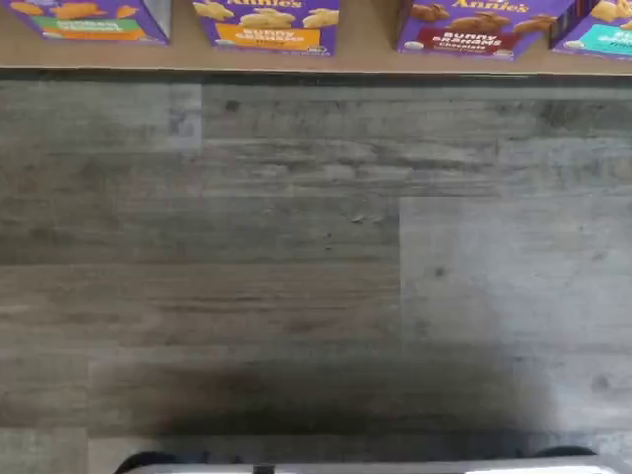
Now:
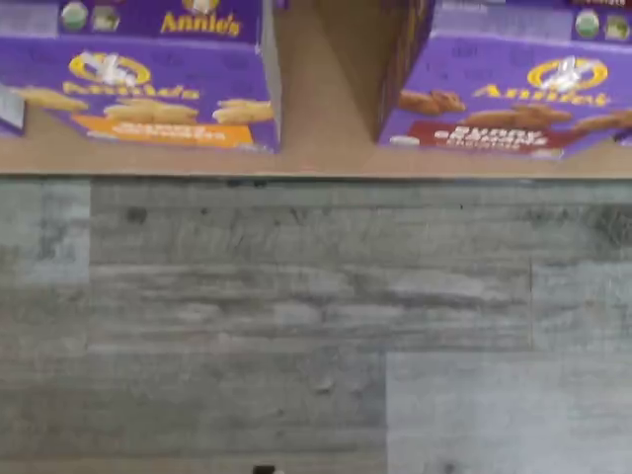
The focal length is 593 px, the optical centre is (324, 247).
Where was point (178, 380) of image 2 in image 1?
[261, 214]
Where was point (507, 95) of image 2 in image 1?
[471, 5]
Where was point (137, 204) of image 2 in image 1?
[233, 98]
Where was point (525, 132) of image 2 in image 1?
[486, 35]
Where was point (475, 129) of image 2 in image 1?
[456, 34]
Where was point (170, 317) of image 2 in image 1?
[256, 173]
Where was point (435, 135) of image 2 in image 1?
[433, 39]
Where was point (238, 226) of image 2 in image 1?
[300, 113]
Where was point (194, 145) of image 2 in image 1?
[280, 48]
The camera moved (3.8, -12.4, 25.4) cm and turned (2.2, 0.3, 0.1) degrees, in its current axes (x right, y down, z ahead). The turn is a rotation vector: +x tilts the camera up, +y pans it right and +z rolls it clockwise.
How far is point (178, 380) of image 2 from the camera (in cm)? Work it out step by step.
In image 1: (261, 214)
Lens distortion: small
With the camera's turn undone = (261, 214) rotated by (-2.2, -0.3, -0.1) degrees = (258, 237)
Disparity in y = 237 - 380 = -143 px
Pixels from centre = 237 - 247 = -10 px
Depth = (focal length · move down - pixels from centre · move ahead) / disparity = (593 · (-12.4) - (-10) · 25.4) / (-143) = (-7353.2 - (-254)) / (-143) = -7099.2 / (-143) = 49.6 cm
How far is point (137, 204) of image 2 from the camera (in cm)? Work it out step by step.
In image 1: (233, 98)
Lens distortion: small
With the camera's turn undone = (233, 98) rotated by (-2.2, -0.3, -0.1) degrees = (230, 122)
Disparity in x = 230 - 137 = 93 px
Pixels from centre = 230 - 324 = -94 px
Depth = (focal length · move right - pixels from centre · move ahead) / disparity = (593 · 3.8 - (-94) · 25.4) / 93 = (2253.4 - (-2387.6)) / 93 = 4641 / 93 = 49.9 cm
